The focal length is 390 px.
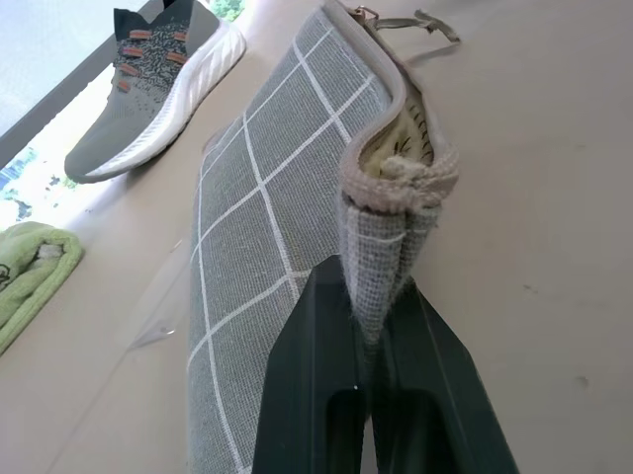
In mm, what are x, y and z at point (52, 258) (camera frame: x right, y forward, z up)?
(-218, 322, -15)

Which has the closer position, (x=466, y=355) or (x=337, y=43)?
(x=466, y=355)

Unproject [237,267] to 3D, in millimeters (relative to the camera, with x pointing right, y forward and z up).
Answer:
(-25, 129, -9)

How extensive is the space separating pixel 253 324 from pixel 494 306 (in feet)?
0.213

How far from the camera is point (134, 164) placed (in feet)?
1.197

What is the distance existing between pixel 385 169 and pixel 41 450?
0.716ft

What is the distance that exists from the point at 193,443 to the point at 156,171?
29.0 cm

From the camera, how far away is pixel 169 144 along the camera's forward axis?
38.0 cm

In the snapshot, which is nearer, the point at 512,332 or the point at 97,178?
the point at 512,332

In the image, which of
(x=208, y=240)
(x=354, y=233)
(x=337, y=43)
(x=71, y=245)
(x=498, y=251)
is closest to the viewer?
(x=354, y=233)

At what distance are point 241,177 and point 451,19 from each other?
143mm

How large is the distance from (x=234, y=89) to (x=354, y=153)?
0.336m

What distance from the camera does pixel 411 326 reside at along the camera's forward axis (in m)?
0.065

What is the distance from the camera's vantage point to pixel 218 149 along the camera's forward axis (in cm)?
19.8

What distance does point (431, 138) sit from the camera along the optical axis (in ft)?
0.253

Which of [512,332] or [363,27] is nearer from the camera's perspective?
[512,332]

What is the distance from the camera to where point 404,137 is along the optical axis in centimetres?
7.5

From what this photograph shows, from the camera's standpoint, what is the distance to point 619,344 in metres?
0.081

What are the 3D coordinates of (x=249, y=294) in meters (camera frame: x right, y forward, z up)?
(-0.020, 0.117, -0.016)

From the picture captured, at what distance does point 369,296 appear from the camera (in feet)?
0.210

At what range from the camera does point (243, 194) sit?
146 millimetres

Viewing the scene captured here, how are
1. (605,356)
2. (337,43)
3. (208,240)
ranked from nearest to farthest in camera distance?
(605,356), (337,43), (208,240)

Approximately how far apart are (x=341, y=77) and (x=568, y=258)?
0.084 meters
